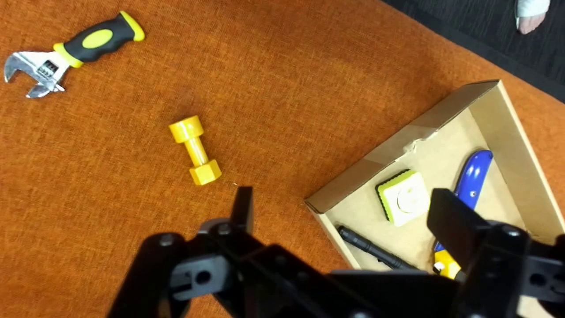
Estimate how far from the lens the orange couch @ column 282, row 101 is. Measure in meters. about 0.357 m
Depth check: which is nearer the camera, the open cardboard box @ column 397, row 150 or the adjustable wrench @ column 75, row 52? the adjustable wrench
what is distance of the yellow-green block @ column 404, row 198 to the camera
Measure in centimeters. about 37.7 cm
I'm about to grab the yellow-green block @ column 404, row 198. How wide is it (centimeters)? about 5.5 cm
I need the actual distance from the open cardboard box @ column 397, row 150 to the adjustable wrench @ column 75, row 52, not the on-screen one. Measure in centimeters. about 33.0 cm
